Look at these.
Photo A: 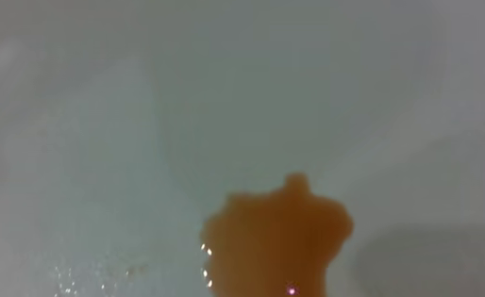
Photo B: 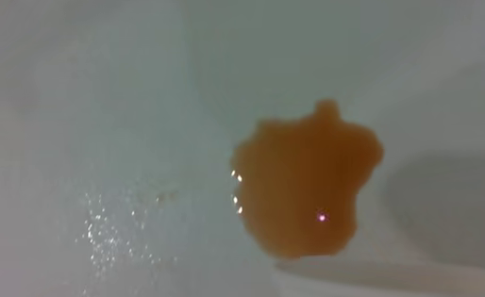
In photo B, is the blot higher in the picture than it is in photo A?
Yes.
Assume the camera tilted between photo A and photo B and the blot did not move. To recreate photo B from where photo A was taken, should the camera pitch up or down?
Down.
